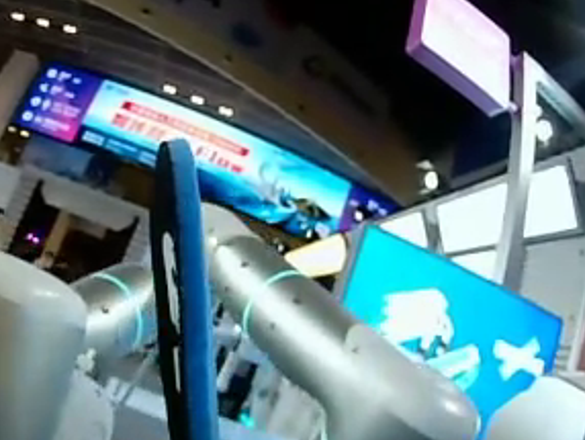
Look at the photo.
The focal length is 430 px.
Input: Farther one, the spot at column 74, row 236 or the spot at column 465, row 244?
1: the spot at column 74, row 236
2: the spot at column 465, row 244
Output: 1: the spot at column 74, row 236
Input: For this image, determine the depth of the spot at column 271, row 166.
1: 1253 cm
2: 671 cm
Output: 2: 671 cm
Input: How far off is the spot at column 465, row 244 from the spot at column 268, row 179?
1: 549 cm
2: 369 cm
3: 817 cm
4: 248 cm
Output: 2: 369 cm
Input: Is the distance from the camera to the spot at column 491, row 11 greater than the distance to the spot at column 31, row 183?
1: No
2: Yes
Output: 1: No
